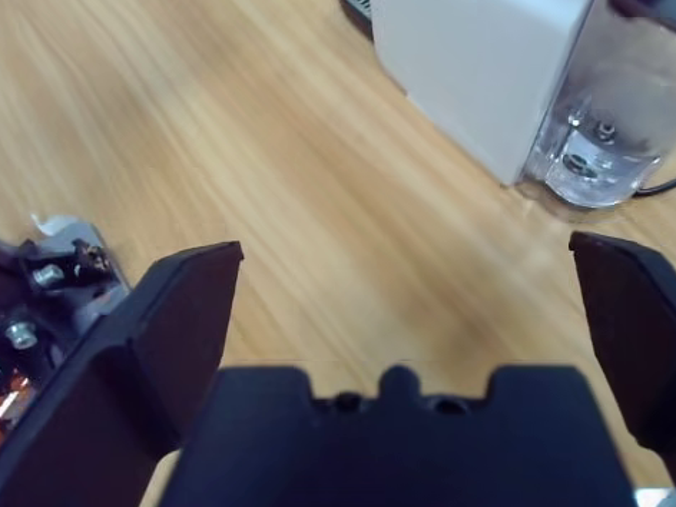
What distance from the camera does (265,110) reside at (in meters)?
0.387

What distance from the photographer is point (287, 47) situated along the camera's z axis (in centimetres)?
41.4

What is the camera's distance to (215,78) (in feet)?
1.347

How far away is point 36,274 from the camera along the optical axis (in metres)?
0.305

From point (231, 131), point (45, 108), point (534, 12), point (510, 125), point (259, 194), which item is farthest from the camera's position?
point (45, 108)

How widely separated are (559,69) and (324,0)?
0.979ft

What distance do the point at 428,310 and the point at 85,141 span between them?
1.080 ft

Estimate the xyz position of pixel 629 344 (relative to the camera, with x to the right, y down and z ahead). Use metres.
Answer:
(0.063, 0.020, 0.084)

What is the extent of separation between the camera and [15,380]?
29.9 centimetres

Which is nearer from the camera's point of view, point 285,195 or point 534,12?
point 534,12

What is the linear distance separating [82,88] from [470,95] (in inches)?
14.00

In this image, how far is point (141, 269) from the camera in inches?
13.42

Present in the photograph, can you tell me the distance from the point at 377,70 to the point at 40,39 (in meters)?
0.342

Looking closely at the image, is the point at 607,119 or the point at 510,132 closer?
the point at 607,119

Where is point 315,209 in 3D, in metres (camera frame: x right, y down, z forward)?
(-0.017, -0.034, 0.339)

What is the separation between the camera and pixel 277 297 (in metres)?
0.315

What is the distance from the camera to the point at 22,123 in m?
0.421

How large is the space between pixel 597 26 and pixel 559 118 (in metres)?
0.065

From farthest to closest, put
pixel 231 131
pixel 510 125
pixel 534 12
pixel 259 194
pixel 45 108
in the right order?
pixel 45 108 → pixel 231 131 → pixel 259 194 → pixel 510 125 → pixel 534 12

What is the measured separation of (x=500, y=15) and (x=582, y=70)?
0.175 feet

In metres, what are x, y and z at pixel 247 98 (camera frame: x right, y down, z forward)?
(-0.079, -0.137, 0.395)

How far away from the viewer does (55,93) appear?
43.1 cm

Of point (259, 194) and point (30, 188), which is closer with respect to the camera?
point (259, 194)
